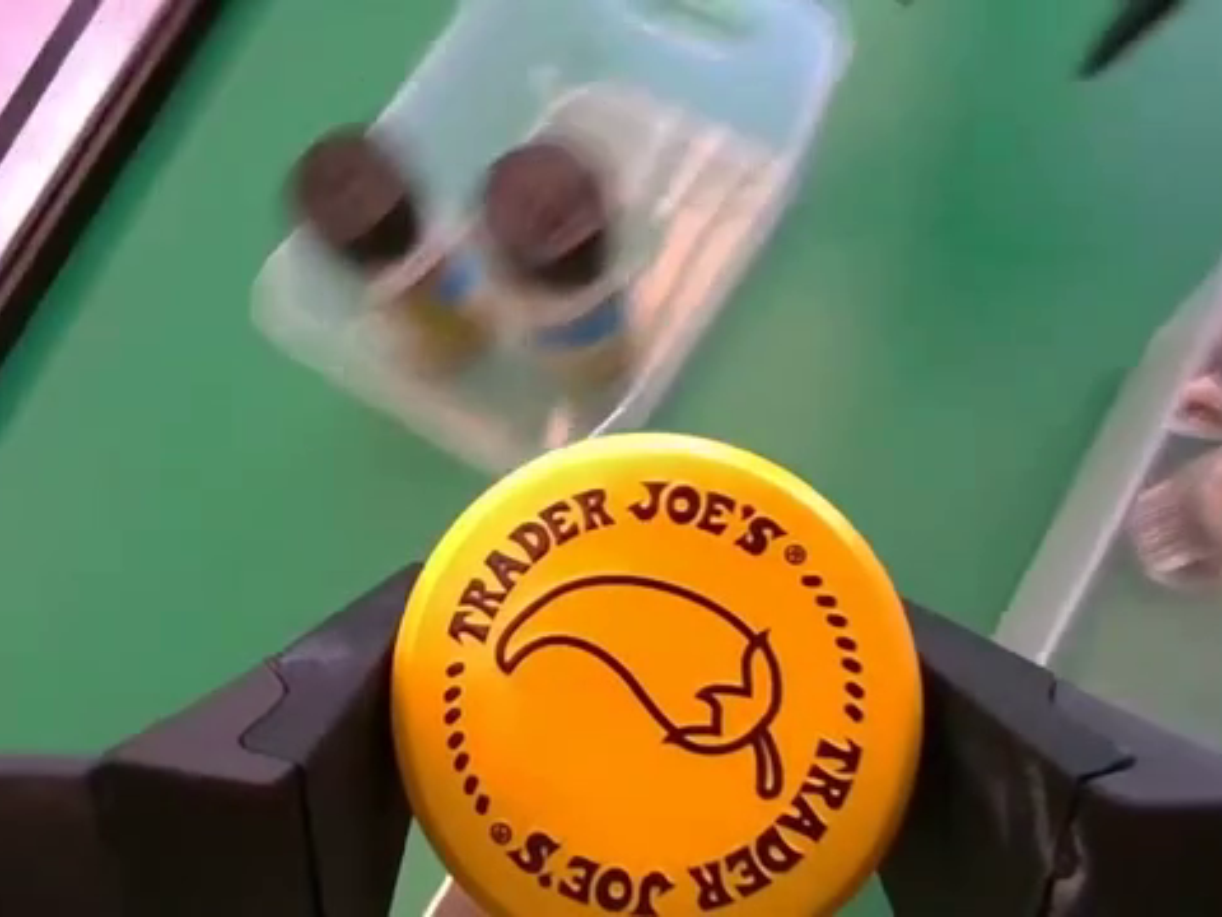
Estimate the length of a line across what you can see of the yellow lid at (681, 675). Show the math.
Physical size ≈ 4.7 cm
Endpoints: (393, 675), (917, 675)
Apparent size = 917 - 393 = 524 px
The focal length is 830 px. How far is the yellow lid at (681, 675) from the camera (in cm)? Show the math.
Distance from the camera = focal length * physical size / apparent size = 830 * 4.7 / 524 = 7.4 cm
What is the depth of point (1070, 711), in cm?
6.7
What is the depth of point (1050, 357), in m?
0.315
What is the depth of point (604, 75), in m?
0.373
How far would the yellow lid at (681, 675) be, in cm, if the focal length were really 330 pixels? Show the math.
Distance from the camera = focal length * physical size / apparent size = 330 * 4.7 / 524 = 3.0 cm
